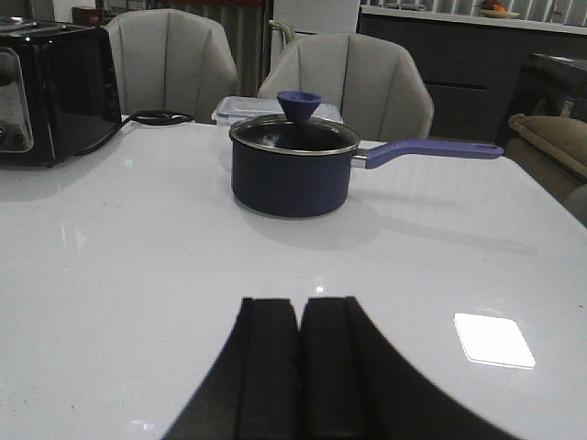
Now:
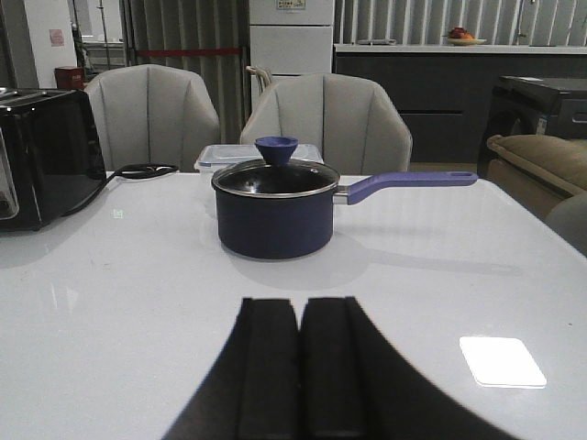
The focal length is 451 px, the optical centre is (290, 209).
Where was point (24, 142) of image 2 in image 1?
[42, 75]
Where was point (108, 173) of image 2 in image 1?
[123, 117]
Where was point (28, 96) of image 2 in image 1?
[47, 29]
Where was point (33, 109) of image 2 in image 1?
[52, 42]
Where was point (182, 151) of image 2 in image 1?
[198, 101]
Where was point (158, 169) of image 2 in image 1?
[173, 117]
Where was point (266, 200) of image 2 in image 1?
[284, 156]
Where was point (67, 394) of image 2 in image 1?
[76, 328]
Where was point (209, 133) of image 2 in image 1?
[227, 84]
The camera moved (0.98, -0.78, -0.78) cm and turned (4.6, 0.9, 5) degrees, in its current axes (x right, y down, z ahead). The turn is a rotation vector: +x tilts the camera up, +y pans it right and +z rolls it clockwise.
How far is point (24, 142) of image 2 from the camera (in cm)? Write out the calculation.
Match in image 1: (42, 75)
Lens distortion: small
With the camera's turn undone = (42, 75) rotated by (-4.6, -0.9, -5) degrees = (28, 135)
Parallax in y = 135 - 142 = -7 px, too small to triangulate
Depth by eye ≈ 60.3 cm
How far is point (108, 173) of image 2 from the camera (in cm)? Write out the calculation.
Match in image 1: (123, 117)
Lens distortion: small
With the camera's turn undone = (123, 117) rotated by (-4.6, -0.9, -5) degrees = (111, 169)
Parallax in y = 169 - 173 = -4 px, too small to triangulate
Depth by eye ≈ 94.9 cm
